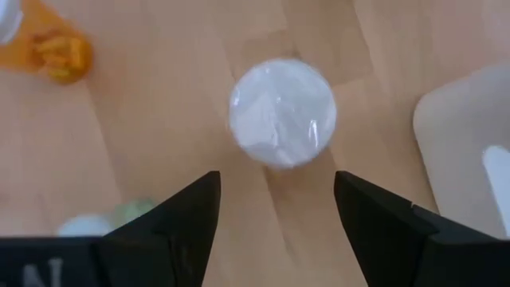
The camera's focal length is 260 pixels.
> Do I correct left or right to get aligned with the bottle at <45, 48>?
Left
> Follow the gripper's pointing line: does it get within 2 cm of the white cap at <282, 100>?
No
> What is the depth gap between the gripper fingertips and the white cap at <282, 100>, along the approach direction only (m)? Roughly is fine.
0.01 m
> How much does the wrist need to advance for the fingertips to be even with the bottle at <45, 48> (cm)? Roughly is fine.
5 cm
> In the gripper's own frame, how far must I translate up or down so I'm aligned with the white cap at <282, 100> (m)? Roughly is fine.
Up 0.03 m
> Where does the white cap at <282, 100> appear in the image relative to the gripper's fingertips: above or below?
Above
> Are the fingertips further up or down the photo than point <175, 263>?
Up
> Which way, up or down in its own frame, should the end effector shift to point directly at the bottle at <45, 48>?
Up
